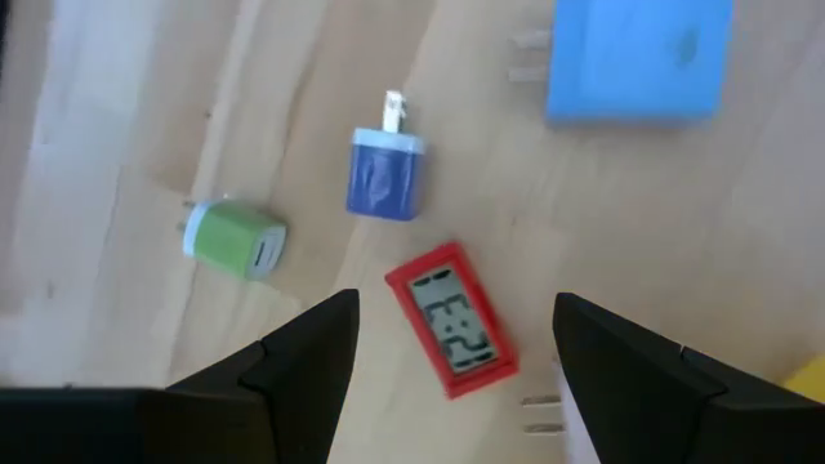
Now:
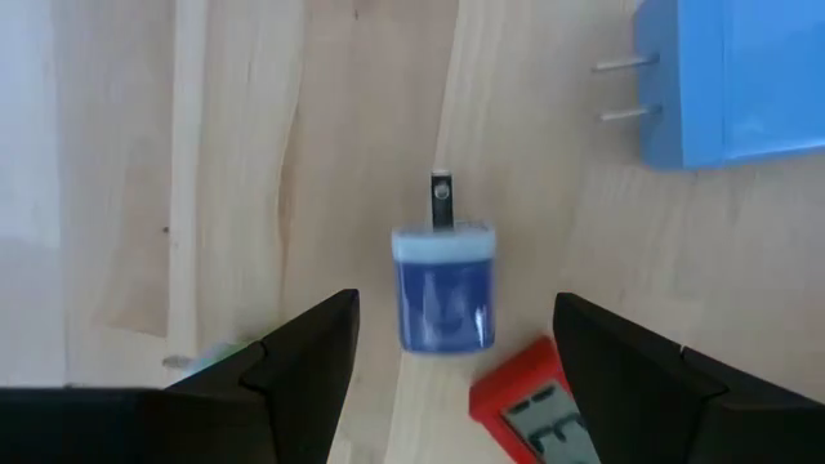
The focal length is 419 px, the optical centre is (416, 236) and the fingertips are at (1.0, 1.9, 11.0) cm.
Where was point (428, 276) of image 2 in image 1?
[373, 156]
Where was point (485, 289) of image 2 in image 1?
[411, 176]
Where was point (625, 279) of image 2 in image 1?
[519, 205]
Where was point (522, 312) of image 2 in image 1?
[443, 219]
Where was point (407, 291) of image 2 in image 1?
[358, 165]
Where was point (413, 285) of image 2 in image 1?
[362, 160]
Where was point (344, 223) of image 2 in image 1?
[333, 130]
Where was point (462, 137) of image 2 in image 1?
[422, 83]
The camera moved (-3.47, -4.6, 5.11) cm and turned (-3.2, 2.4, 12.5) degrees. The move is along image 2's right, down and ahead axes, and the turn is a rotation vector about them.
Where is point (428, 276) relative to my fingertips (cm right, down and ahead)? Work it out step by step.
Match in image 1: (373, 156)
Lens distortion: small
Without the rotation = (373, 156) rotated by (3.2, -2.4, -12.5) degrees = (335, 144)
Disparity in y = 144 − 276 = -132 px
Pixels from centre = 144 − 236 = -92 px
Depth = (focal length × move down − pixels from centre × move ahead) ÷ disparity = (419 × (-4.6) − (-92) × 5.11) ÷ (-132) = (-1927.4 − (-470.12)) ÷ (-132) = -1457.28 ÷ (-132) = 11.0 cm
Right of the camera = (x − centre x) × depth ÷ focal length = (428 − 416) × 11.0 ÷ 419 = 0.3 cm
Down from the camera = (y − centre y) × depth ÷ focal length = (276 − 236) × 11.0 ÷ 419 = 1.1 cm
From the fingertips = (right, down, depth) − fingertips = (0.3, 1.1, 11.0) − (1.0, 1.9, 11.0) = (-0.7, -0.8, 0.0) cm
Between the fingers? yes
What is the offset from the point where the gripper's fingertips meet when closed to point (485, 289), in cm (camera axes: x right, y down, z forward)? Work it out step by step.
Match in image 1: (411, 176)
Lens distortion: small
Without the rotation = (411, 176) rotated by (3.2, -2.4, -12.5) degrees = (378, 156)
Disparity in y = 156 − 289 = -133 px
Pixels from centre = 156 − 236 = -80 px
Depth = (focal length × move down − pixels from centre × move ahead) ÷ disparity = (419 × (-4.6) − (-80) × 5.11) ÷ (-133) = (-1927.4 − (-408.8)) ÷ (-133) = -1518.6 ÷ (-133) = 11.4 cm
Right of the camera = (x − centre x) × depth ÷ focal length = (485 − 416) × 11.4 ÷ 419 = 1.9 cm
Down from the camera = (y − centre y) × depth ÷ focal length = (289 − 236) × 11.4 ÷ 419 = 1.4 cm
From the fingertips = (right, down, depth) − fingertips = (1.9, 1.4, 11.4) − (1.0, 1.9, 11.0) = (0.9, -0.5, 0.4) cm
Between the fingers? maybe
